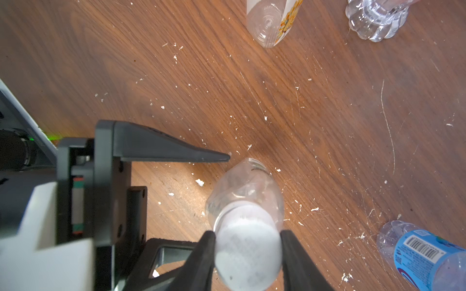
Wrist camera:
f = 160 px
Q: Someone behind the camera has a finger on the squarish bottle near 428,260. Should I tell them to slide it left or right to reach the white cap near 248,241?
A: left
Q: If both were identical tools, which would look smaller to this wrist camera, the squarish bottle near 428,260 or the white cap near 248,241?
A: the squarish bottle
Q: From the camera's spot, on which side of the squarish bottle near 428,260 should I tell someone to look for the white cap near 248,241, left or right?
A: left
